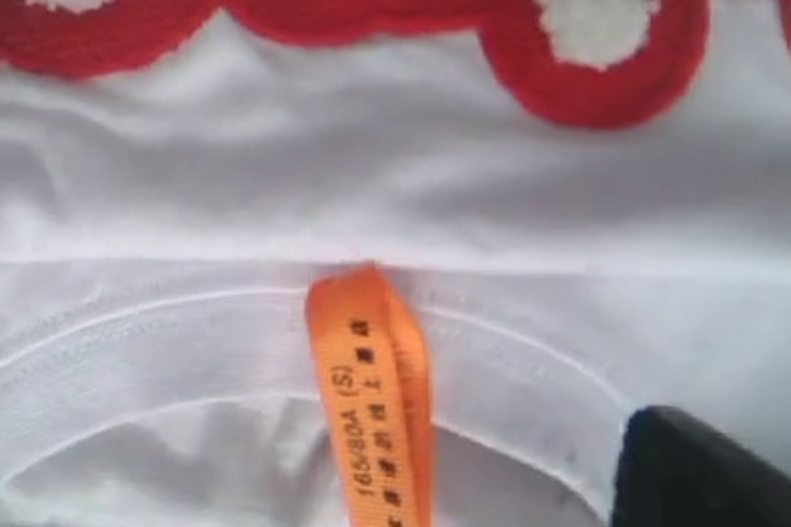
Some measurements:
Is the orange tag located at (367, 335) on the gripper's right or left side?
right
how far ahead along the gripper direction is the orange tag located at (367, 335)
roughly 0.043 metres
